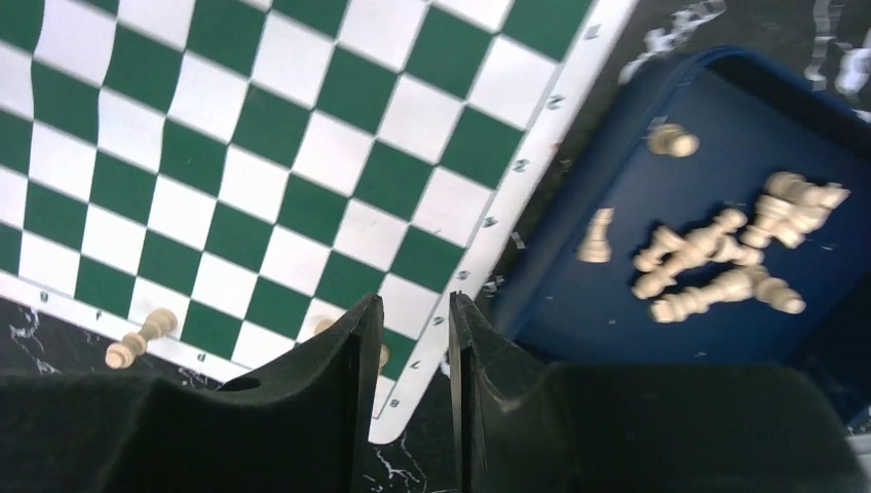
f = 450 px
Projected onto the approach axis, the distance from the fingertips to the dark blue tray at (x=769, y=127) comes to 11.4 cm.
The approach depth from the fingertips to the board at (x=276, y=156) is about 12.2 cm.
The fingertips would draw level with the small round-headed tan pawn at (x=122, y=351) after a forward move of 4.0 cm.
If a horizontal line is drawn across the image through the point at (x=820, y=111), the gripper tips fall below it.
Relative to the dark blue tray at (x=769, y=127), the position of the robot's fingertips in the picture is lower.
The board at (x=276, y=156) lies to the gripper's left.
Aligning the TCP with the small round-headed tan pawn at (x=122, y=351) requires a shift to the left.
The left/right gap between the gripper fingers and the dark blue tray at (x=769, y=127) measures 18.5 cm to the right.
